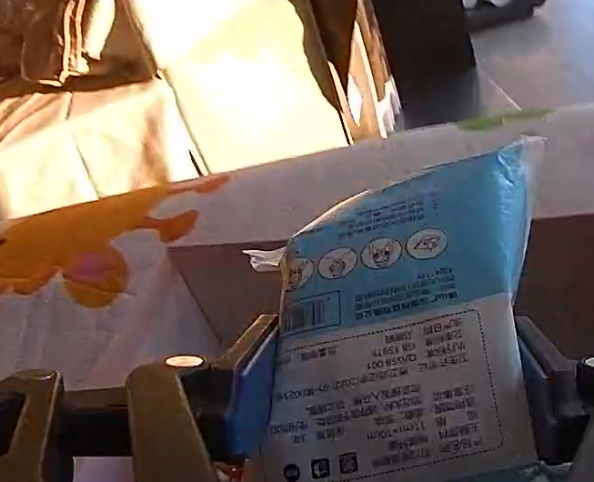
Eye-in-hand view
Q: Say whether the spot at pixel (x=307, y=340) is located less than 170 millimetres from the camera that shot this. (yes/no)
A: Yes.
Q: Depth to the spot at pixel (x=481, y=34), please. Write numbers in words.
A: One thousand seven hundred fifty millimetres.
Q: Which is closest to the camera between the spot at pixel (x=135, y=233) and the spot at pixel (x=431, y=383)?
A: The spot at pixel (x=431, y=383).
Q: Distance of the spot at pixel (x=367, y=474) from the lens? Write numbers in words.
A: One hundred nine millimetres.
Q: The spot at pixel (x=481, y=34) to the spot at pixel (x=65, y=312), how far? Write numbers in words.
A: One thousand six hundred thirteen millimetres.
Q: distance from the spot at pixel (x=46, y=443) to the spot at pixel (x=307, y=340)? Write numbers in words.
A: Fifty-eight millimetres.
